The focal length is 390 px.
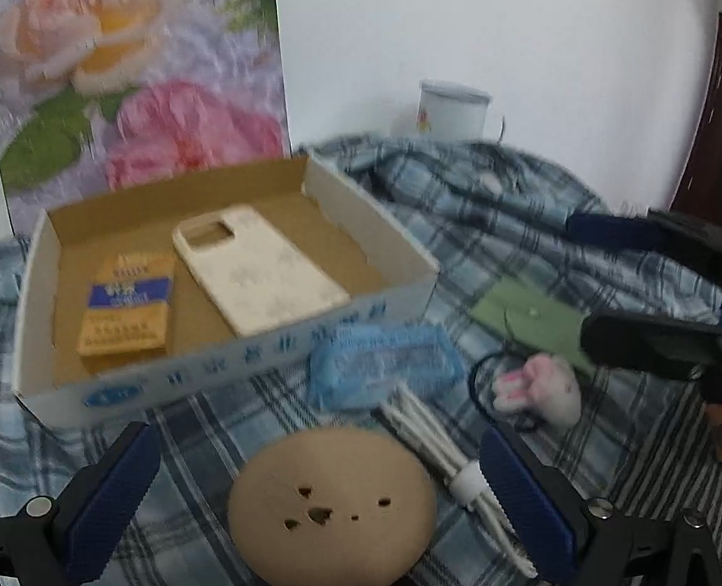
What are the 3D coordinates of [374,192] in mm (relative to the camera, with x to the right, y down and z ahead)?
(14, -97, 366)

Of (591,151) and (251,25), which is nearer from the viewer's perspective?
(251,25)

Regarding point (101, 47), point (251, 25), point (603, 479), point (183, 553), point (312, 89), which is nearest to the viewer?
point (183, 553)

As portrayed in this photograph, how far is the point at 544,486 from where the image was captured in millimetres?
76

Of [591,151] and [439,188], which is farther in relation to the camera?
[591,151]

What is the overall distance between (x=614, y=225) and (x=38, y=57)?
0.462 metres

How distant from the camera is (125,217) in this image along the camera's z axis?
0.270m

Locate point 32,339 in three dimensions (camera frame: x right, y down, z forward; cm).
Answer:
(-17.8, 2.3, 15.3)

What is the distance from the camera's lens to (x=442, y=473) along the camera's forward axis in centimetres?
15.9

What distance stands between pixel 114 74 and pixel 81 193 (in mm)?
118

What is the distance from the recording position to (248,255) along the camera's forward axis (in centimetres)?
25.8

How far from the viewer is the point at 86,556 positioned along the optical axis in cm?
5.0

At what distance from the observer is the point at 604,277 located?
0.960 ft

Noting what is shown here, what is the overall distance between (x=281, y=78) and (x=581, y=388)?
379 mm

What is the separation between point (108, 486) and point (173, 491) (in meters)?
0.091

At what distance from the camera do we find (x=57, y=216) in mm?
232

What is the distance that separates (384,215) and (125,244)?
20.1 cm

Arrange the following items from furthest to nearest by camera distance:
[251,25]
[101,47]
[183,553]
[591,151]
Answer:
[591,151] → [251,25] → [101,47] → [183,553]

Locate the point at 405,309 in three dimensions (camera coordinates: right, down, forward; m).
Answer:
(0.027, 0.010, 0.233)

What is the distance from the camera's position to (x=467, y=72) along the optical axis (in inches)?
23.57

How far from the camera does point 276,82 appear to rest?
1.131 feet

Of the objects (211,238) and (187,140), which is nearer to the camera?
(211,238)

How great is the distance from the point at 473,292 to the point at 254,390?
173 millimetres
